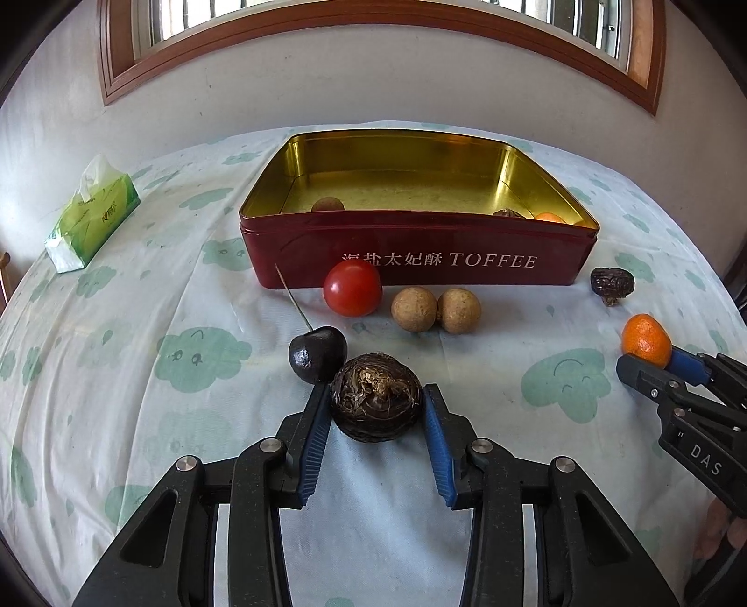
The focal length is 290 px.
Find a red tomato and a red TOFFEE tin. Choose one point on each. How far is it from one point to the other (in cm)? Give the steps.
Red tomato: at (353, 287), depth ≈ 14.1 cm
Red TOFFEE tin: at (420, 252), depth ≈ 15.5 cm
Difference in the image plane ≈ 4.2 cm
Depth difference = 15.5 - 14.1 = 1.4 cm
Distance = √(difference in the image plane² + depth difference²) = √(4.2² + 1.4²) = 4.4 cm
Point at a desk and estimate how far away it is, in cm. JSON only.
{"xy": [140, 374], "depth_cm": 12.9}
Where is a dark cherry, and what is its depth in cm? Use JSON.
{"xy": [318, 355], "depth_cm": 11.9}
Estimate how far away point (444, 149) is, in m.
0.262
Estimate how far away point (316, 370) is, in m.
0.118
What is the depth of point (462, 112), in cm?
49.9
